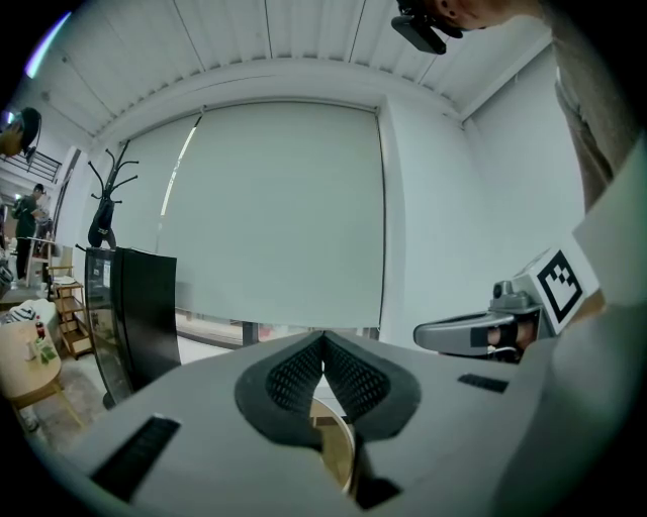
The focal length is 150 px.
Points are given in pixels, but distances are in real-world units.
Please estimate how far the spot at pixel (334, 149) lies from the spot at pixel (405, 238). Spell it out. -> eight hundred fifty-seven millimetres
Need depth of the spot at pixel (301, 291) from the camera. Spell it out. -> nine hundred forty-four millimetres
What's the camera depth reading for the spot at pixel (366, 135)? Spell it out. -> one thousand seventy-four millimetres
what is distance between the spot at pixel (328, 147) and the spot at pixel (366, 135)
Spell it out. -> three hundred eighty-eight millimetres
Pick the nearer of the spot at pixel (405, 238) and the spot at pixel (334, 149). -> the spot at pixel (405, 238)
